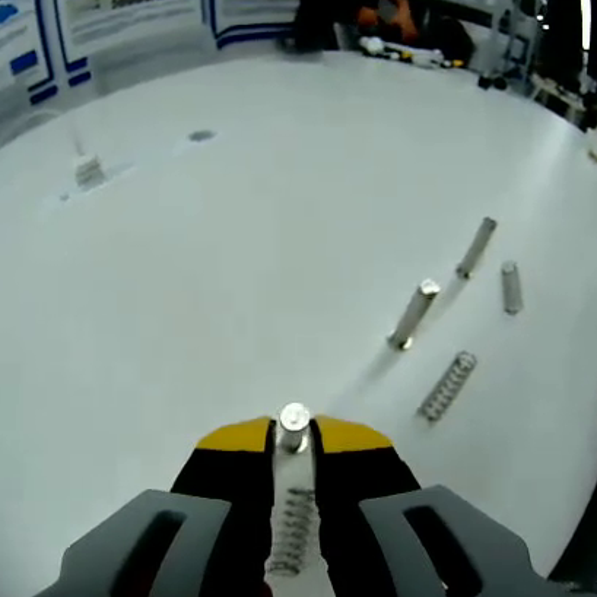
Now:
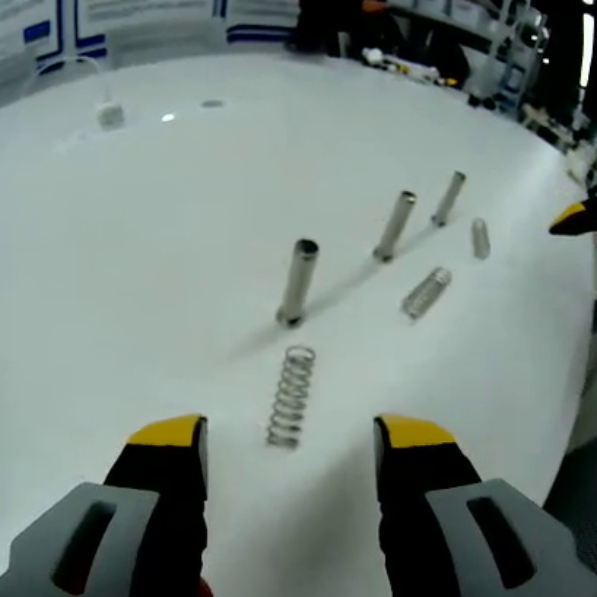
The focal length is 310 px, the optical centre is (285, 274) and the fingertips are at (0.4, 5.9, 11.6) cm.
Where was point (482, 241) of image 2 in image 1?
[513, 289]
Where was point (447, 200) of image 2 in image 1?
[474, 251]
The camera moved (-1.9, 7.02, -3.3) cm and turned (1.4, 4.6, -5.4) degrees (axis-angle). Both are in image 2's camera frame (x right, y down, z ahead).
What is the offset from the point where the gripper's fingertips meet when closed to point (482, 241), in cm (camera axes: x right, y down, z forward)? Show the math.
In image 1: (513, 289)
Lens distortion: too large to triangulate
Depth by eye ≈ 25.8 cm
Right of the camera ≈ 19.2 cm
Down from the camera ≈ -3.2 cm
From the fingertips = (right, down, depth) - fingertips = (19.2, -3.2, 25.8) - (0.4, 5.9, 11.6) = (18.8, -9.1, 14.2) cm
Between the fingers? no
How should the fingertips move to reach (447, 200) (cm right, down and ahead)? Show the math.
In image 1: (474, 251)
Lens distortion: too large to triangulate
Depth by eye ≈ 26.1 cm
Right of the camera ≈ 15.4 cm
Down from the camera ≈ -7.0 cm
From the fingertips = (right, down, depth) - fingertips = (15.4, -7.0, 26.1) - (0.4, 5.9, 11.6) = (15.0, -12.9, 14.5) cm
Between the fingers? no
